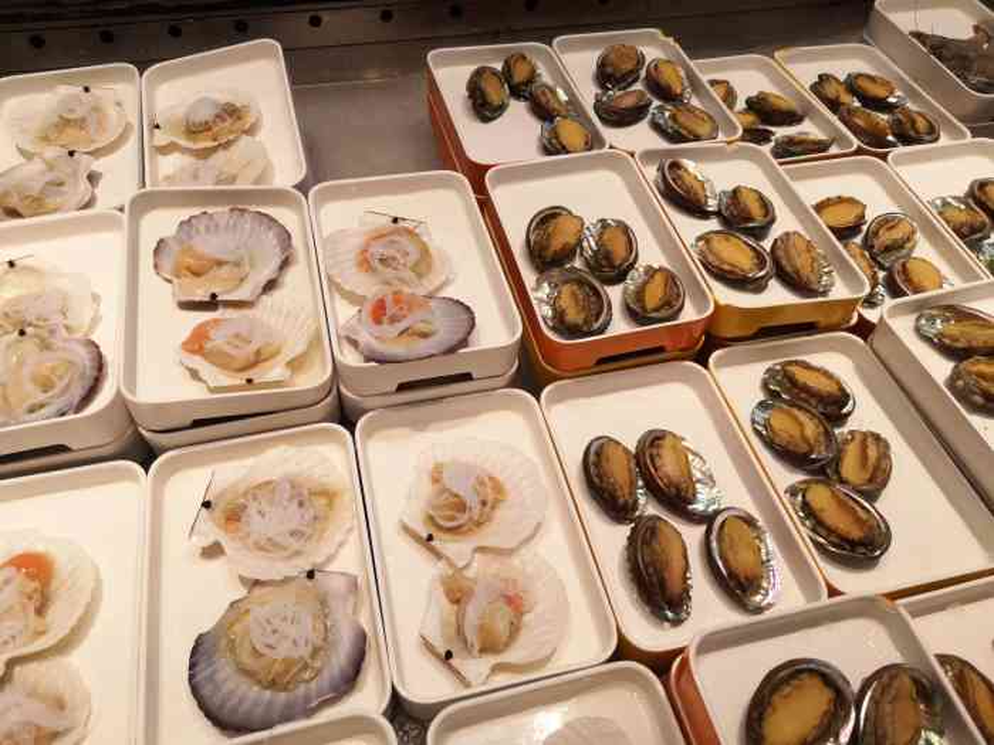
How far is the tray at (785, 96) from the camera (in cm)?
90.9
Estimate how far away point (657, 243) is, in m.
0.662
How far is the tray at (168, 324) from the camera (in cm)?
61.3
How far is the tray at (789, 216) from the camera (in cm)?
72.3
